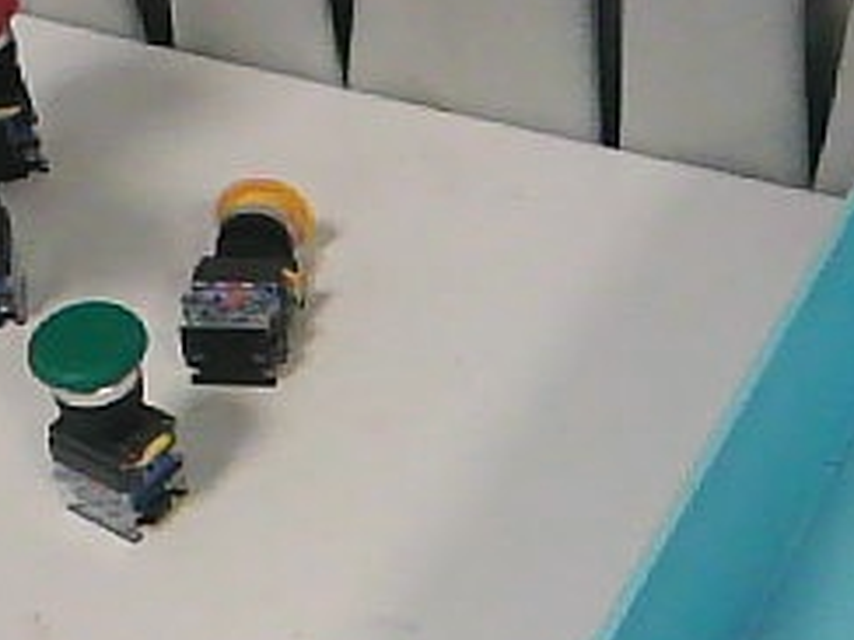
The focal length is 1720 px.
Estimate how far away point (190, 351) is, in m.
0.619
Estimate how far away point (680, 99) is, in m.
0.657
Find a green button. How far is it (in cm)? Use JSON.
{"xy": [92, 344], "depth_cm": 54.2}
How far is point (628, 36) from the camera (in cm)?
64.5
